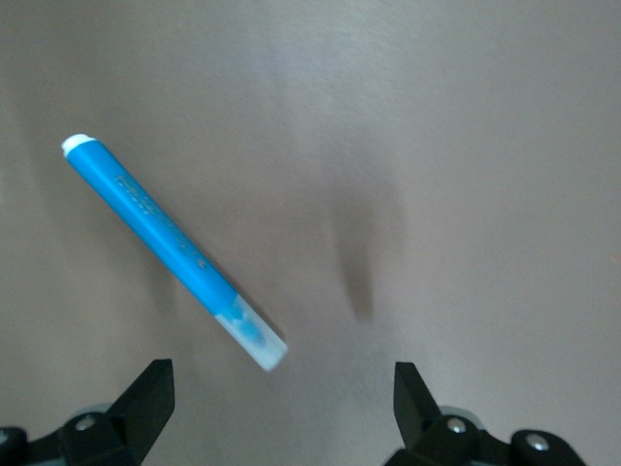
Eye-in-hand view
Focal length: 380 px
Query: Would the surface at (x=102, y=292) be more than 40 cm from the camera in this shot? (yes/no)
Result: No
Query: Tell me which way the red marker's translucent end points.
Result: The marker is blue, not red; that end points to the lower right.
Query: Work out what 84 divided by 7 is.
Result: It is 12.
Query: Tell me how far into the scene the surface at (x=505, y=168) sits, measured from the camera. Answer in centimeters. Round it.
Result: Approximately 16 cm
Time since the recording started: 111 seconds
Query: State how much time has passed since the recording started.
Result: 111 seconds have passed since the recording started.
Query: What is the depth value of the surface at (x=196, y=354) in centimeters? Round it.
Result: Approximately 18 cm
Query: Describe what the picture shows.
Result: A blue marker with a white end and a translucent cap lies diagonally on a plain grey surface, with two black gripper fingers at the bottom edge.
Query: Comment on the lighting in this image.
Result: The lighting is dim and soft, with blurry shadows on the surface.
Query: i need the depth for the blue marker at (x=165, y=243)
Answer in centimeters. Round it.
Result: Approximately 16 cm
